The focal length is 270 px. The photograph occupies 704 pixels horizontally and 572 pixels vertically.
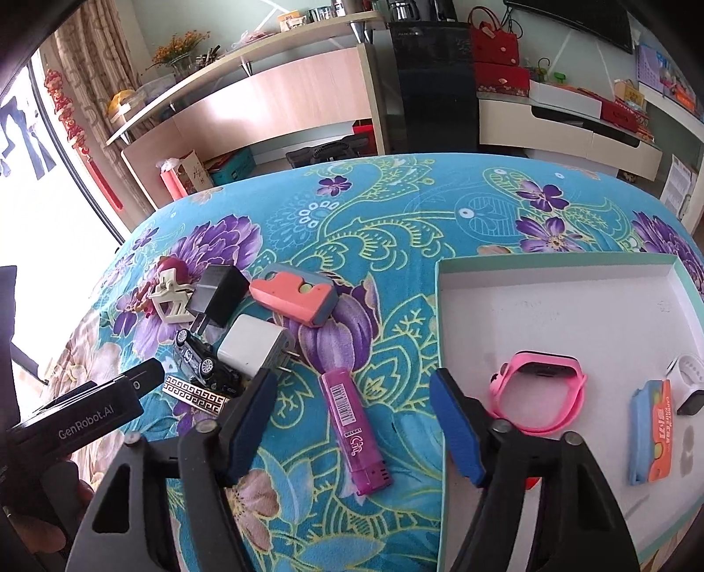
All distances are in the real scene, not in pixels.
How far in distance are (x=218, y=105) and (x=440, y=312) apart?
5.297 feet

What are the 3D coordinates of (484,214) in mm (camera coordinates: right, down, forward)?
(130, -86, 229)

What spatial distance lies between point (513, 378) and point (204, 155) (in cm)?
183.7

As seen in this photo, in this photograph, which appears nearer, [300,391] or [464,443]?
[464,443]

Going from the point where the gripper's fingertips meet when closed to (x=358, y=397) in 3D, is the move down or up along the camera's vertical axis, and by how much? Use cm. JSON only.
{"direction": "down", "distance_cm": 2.1}

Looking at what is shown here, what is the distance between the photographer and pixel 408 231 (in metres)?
0.237

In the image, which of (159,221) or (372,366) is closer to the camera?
(372,366)

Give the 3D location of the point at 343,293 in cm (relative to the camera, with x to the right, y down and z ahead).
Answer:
(-0.6, -0.7, 21.5)

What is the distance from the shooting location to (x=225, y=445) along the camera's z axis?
2.58 inches

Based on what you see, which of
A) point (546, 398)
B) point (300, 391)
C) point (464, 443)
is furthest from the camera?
point (300, 391)

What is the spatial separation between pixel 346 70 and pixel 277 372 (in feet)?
4.367

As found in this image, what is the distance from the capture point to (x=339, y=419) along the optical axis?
0.476ft

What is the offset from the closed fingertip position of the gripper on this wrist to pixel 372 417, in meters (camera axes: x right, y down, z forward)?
(0.012, 0.033, 0.023)

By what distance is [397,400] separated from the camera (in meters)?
0.155

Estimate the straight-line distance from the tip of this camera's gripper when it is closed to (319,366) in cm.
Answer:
5.8

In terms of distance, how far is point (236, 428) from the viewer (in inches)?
2.87

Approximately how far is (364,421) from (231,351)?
0.330 ft

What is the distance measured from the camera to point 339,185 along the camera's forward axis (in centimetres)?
30.1

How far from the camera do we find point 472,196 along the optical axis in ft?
0.810

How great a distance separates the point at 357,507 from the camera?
0.118 meters

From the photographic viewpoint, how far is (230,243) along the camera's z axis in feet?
0.949

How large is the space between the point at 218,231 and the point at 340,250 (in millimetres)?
186

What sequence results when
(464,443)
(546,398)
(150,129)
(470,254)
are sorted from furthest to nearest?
(150,129) > (470,254) > (546,398) > (464,443)

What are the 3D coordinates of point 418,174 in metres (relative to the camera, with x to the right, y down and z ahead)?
(0.079, -0.151, 0.284)

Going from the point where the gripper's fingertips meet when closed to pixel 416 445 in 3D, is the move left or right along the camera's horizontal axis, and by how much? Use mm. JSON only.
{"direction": "right", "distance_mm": 36}

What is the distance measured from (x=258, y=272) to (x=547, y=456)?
255mm

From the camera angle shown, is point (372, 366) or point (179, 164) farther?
point (179, 164)
